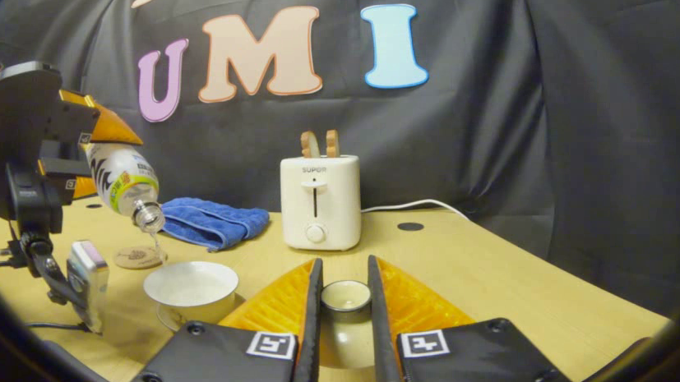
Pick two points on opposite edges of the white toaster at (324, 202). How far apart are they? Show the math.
True size ≈ 13.4 cm
Edge pixels: (281, 204), (360, 202)
Size in the image = √((360 − 281)² + (204 − 202)²) = 79 px
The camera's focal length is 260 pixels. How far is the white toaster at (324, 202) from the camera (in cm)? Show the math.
Distance from the camera = focal length × true size ÷ size in the image = 260 × 13.4 ÷ 79 = 44.1 cm
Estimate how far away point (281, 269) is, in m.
0.353
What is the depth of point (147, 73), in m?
0.757
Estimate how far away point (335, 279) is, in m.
0.322
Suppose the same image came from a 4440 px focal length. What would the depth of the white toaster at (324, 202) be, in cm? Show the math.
Distance from the camera = focal length × true size ÷ size in the image = 4440 × 13.4 ÷ 79 = 753.1 cm
